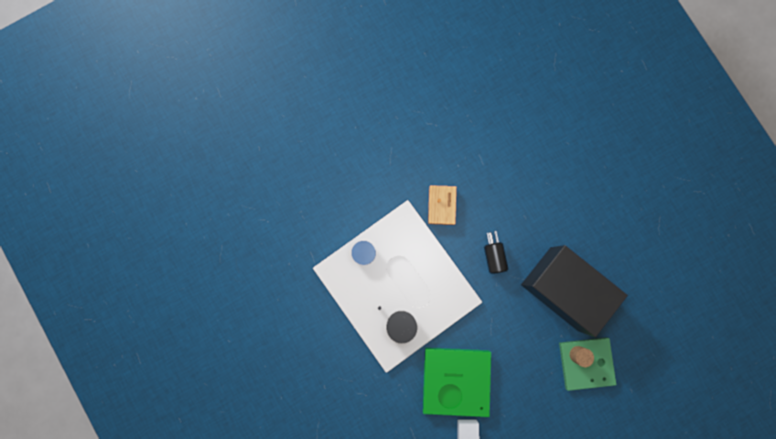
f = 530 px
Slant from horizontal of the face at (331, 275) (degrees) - 0°
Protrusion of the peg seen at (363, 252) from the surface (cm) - 2 centimetres
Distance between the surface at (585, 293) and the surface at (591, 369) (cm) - 14 centimetres
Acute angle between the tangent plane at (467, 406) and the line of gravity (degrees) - 90°
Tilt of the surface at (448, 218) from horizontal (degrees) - 0°
